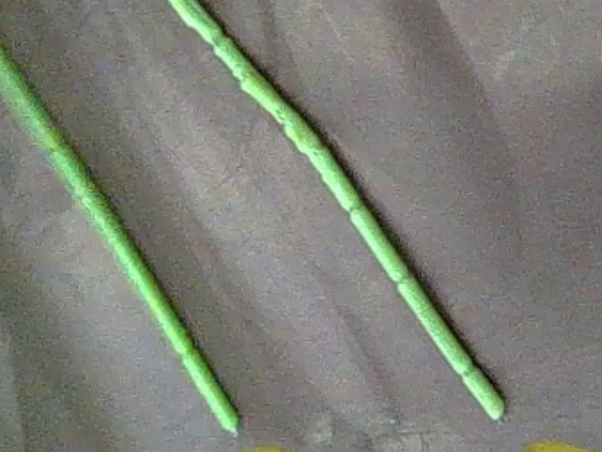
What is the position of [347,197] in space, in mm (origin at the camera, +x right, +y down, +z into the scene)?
(12, -7, 182)

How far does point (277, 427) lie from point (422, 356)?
0.204 ft

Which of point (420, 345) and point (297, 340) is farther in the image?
point (297, 340)

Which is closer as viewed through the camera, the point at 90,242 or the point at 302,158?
the point at 302,158

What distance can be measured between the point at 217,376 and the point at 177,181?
0.217ft

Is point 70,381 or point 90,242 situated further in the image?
point 70,381

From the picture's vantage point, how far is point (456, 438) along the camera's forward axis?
0.194m

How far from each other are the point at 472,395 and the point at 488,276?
37 millimetres

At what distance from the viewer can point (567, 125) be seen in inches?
5.83

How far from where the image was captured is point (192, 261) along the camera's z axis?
0.723 ft

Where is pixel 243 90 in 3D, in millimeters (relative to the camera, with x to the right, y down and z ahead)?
(-15, -36, 188)

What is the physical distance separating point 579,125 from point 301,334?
0.336ft

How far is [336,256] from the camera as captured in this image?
0.192 metres

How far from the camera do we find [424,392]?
19.4cm

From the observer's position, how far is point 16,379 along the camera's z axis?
0.953 feet

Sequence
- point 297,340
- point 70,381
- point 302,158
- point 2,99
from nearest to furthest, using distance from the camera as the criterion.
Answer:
1. point 302,158
2. point 297,340
3. point 2,99
4. point 70,381

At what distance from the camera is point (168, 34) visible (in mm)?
195

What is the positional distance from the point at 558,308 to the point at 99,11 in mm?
149

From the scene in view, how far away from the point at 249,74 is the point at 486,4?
0.217 ft

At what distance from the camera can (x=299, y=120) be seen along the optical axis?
0.182 metres

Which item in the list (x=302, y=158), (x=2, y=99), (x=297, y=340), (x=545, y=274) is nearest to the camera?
(x=545, y=274)

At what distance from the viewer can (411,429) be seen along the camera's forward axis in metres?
0.201

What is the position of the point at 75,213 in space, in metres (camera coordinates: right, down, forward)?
(-0.072, -0.004, 0.239)
